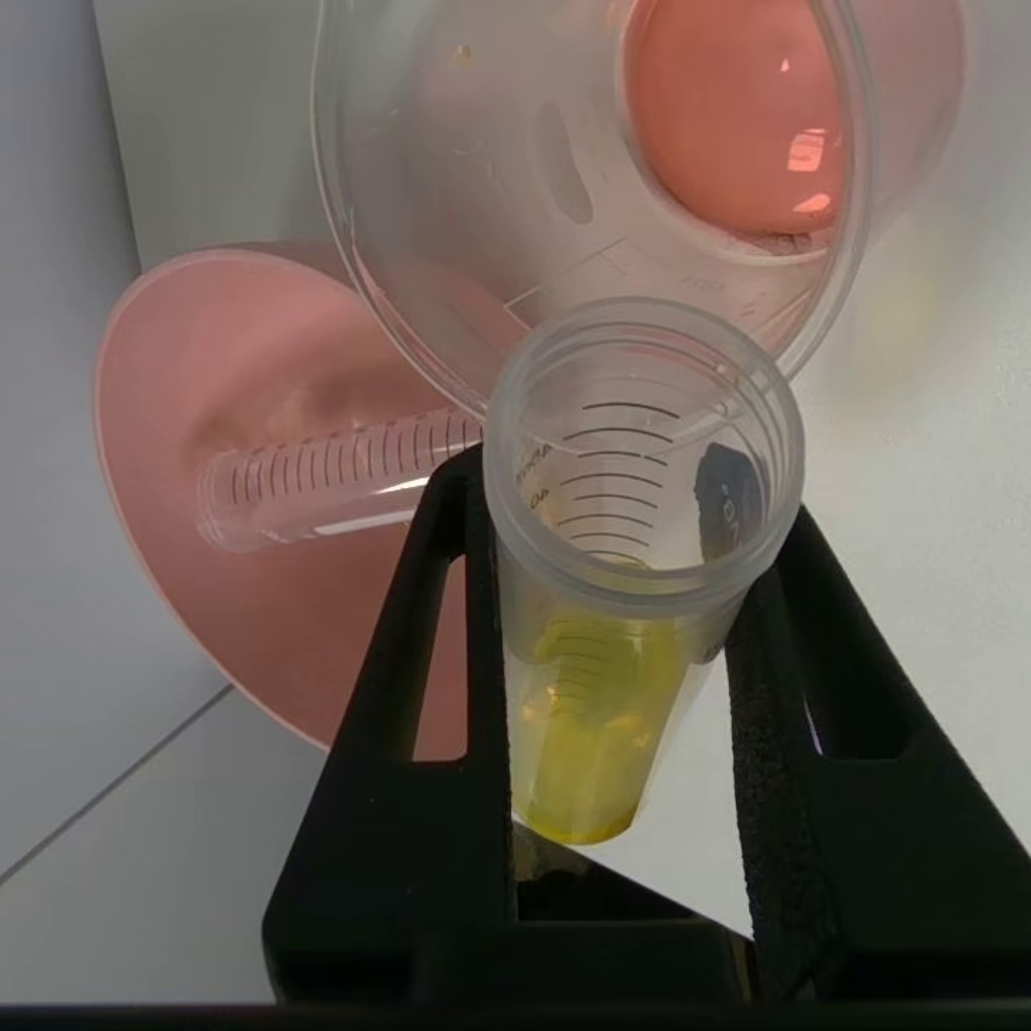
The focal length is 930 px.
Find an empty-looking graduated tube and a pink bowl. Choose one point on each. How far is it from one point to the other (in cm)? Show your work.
Empty-looking graduated tube: pixel (330, 484), depth ≈ 25.7 cm
Pink bowl: pixel (247, 360), depth ≈ 27.2 cm
Difference in the image plane ≈ 4.6 cm
Depth difference = 27.2 - 25.7 = 1.5 cm
Distance = √(difference in the image plane² + depth difference²) = √(4.6² + 1.5²) = 4.8 cm
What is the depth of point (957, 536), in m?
0.229
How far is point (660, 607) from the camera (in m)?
0.096
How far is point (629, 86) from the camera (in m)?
0.210
